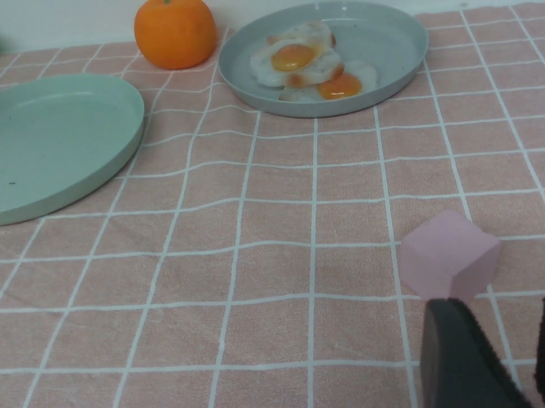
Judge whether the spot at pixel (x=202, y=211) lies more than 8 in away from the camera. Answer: yes
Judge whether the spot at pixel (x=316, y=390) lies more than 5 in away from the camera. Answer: yes
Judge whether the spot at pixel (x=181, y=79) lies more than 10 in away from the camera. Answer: yes
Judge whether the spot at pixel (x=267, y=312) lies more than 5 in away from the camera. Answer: yes
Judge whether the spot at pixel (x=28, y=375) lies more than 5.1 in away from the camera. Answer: yes
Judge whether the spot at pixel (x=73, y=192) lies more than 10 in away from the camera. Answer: yes
